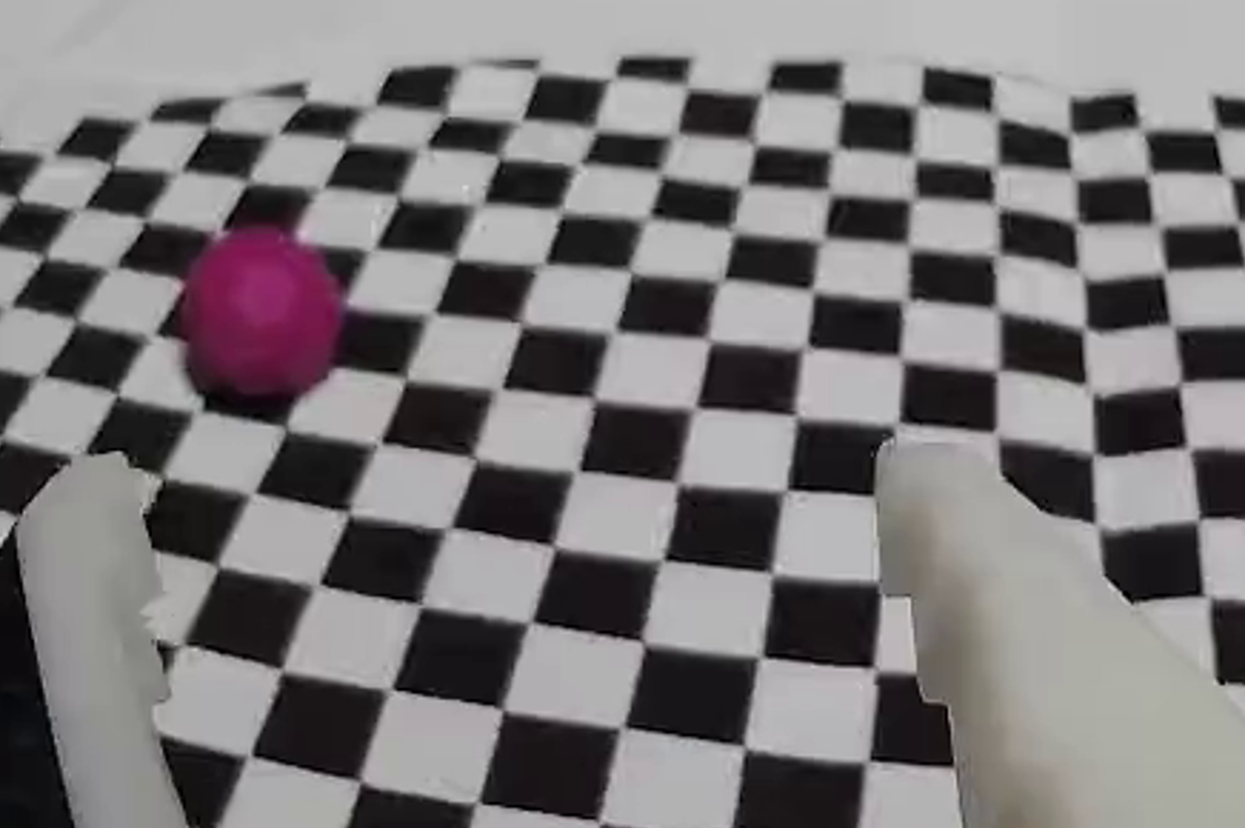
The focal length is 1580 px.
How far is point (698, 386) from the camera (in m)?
0.32
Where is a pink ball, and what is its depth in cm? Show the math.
Location: (258, 306)
Edges: (259, 226), (259, 404)
Size in pixels = 404 - 226 = 178 px
Actual size: about 3.6 cm
Depth = focal length * actual size / size in pixels = 1580 * 3.6 / 178 = 32.0 cm
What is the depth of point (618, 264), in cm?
34.6
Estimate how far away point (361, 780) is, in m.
0.23
